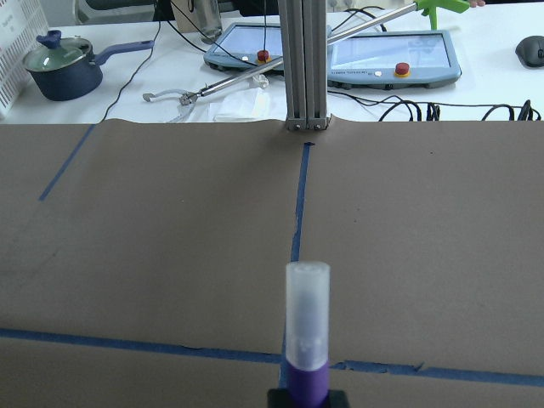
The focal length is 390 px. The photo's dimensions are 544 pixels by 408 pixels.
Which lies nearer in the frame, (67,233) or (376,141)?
(67,233)

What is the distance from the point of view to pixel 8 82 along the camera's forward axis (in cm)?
99.3

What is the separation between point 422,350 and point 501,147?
34.9cm

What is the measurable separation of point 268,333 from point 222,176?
262 mm

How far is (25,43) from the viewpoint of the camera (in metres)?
1.074

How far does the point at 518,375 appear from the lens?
14.45 inches

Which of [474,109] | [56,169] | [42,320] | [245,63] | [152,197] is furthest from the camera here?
[245,63]

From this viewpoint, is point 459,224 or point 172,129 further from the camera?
point 172,129

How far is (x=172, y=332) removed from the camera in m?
0.432

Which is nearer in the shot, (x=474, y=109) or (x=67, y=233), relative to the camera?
(x=67, y=233)

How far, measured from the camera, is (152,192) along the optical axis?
588 millimetres

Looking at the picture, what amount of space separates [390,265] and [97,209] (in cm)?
41.7

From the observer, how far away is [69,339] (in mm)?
439

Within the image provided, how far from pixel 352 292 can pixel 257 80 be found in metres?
0.643

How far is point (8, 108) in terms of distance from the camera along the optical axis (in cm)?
99.3

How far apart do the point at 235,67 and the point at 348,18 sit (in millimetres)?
393

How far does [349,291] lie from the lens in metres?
0.445

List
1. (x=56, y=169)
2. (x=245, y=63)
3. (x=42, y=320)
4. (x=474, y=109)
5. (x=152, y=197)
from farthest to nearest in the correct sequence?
1. (x=245, y=63)
2. (x=474, y=109)
3. (x=56, y=169)
4. (x=152, y=197)
5. (x=42, y=320)

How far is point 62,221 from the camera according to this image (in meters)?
0.566

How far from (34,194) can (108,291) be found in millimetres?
250

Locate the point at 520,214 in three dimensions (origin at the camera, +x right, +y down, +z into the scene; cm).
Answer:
(31.1, 1.5, 49.2)

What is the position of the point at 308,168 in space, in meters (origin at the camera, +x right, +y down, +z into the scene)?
(0.054, -0.051, 0.588)

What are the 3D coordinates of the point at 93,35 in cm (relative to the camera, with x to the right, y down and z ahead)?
(-57.6, -53.9, 126.2)
